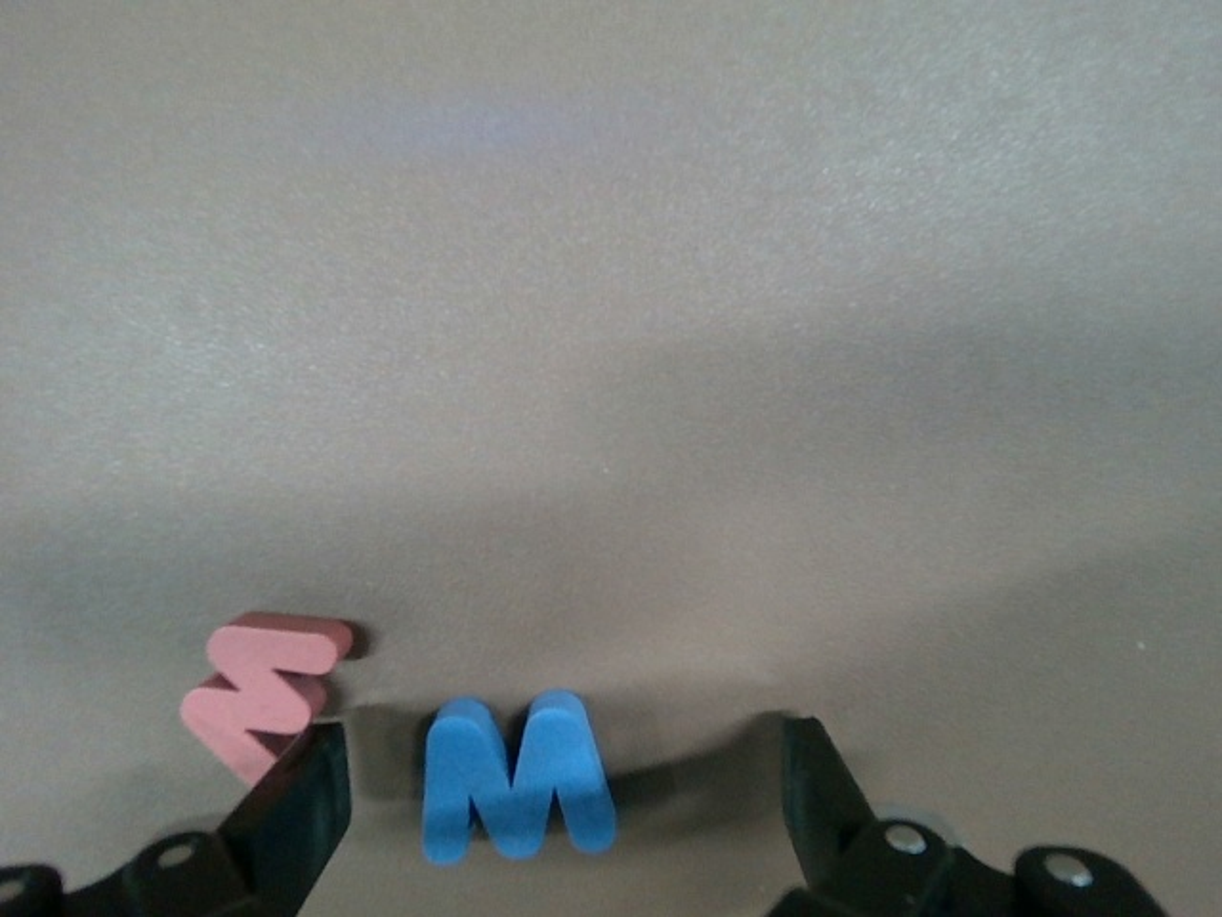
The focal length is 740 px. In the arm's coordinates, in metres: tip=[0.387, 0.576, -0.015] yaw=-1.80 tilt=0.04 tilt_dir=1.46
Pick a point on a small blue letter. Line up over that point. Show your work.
Small blue letter: pixel (464, 746)
Spot straight below the gripper: (566, 730)
Offset right in the picture ≈ -0.018 m
Offset up in the picture ≈ 0.006 m, after correcting for the viewing angle (in raw pixels, the point is below the landing spot)
Picture right, in the arm's axes = (cos(yaw), sin(yaw)) = (cos(-1.80), sin(-1.80)) = (-0.227, -0.974)
Picture up, in the arm's axes = (-sin(yaw), cos(yaw)) = (0.974, -0.227)
Move = offset right × picture right + offset up × picture up = -0.018 × (-0.227, -0.974) + 0.006 × (0.974, -0.227) = (0.010, 0.016) m
Target = tip + move = (0.387, 0.576) + (0.010, 0.016) = (0.397, 0.592) m
Distance to move = √(0.010² + 0.016²) = 0.019 m
Lined up before the move (within 0.02 m)? 0.019 < 0.02, so yes
